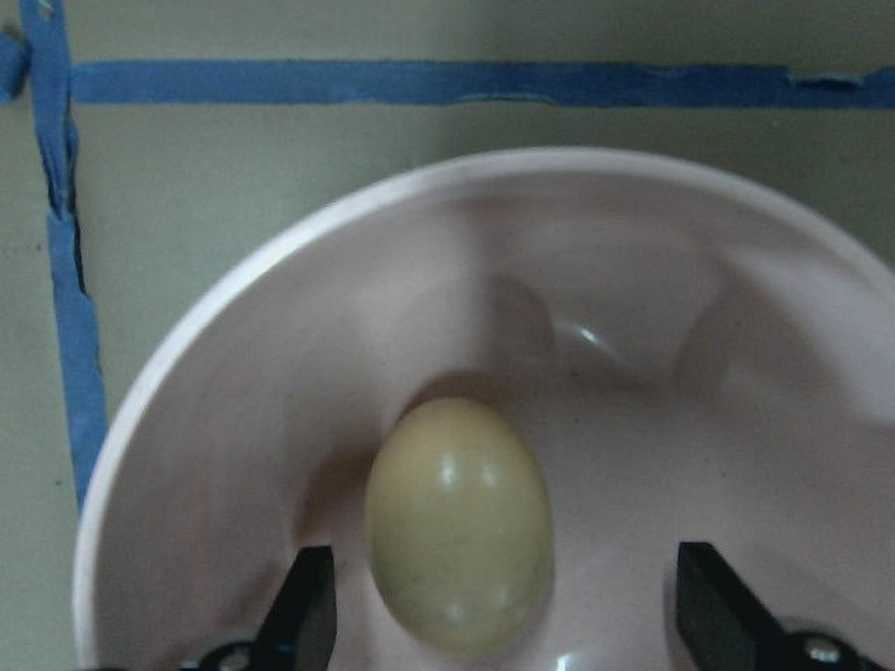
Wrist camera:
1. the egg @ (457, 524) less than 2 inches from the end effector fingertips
yes
